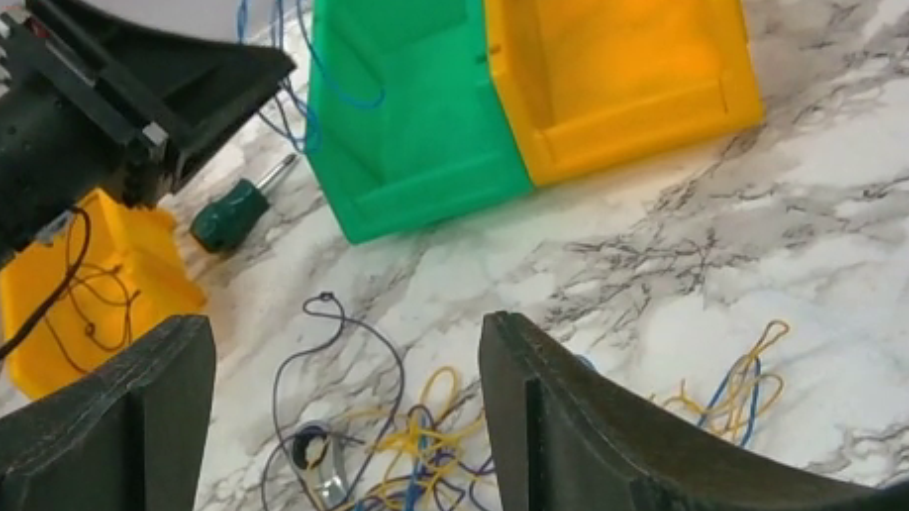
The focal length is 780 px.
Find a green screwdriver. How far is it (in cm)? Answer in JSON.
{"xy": [222, 226], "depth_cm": 56.1}
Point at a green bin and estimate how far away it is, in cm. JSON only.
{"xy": [403, 8], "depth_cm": 54.1}
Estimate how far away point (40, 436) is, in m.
0.09
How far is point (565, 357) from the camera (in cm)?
11.5
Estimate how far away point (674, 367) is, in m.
0.38
